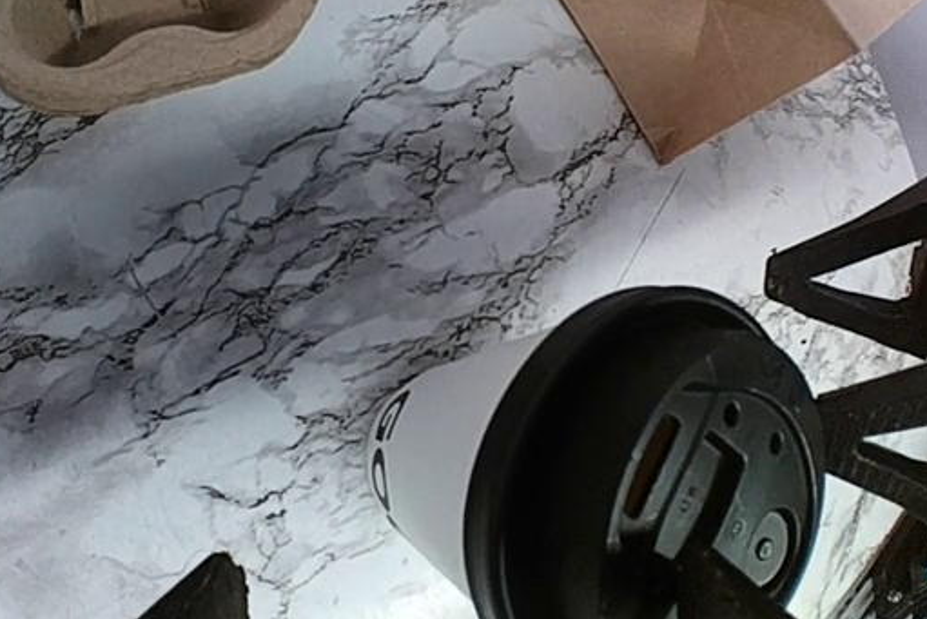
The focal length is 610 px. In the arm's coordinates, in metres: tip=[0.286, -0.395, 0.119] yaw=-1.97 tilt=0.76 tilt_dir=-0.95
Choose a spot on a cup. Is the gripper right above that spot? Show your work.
Cup: pixel (557, 463)
Going straight down, the gripper lands at: (459, 587)
Gap right in the picture ≈ 0.014 m
Gap up in the picture ≈ 0.022 m
Picture right, in the arm's axes = (cos(yaw), sin(yaw)) = (cos(-1.97), sin(-1.97)) = (-0.389, -0.921)
Picture up, in the arm's axes = (-sin(yaw), cos(yaw)) = (0.921, -0.389)
Move = gap right * picture right + gap up * picture up = 0.014 * (-0.389, -0.921) + 0.022 * (0.921, -0.389) = (0.015, -0.021) m
New position = tip + move = (0.286, -0.395) + (0.015, -0.021) = (0.301, -0.416) m
Distance to move = sqrt(0.015^2 + (-0.021)^2) = 0.026 m
Lined up (within 0.02 m)? 0.026 >= 0.02, so no
